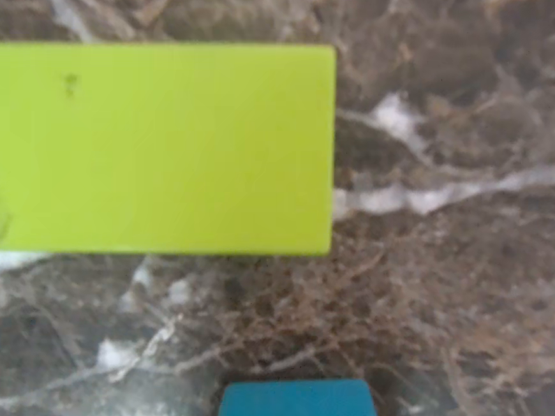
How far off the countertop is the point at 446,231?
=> about 0 mm
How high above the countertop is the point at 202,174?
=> about 15 mm
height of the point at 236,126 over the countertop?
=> about 16 mm
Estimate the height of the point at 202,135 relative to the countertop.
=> about 16 mm
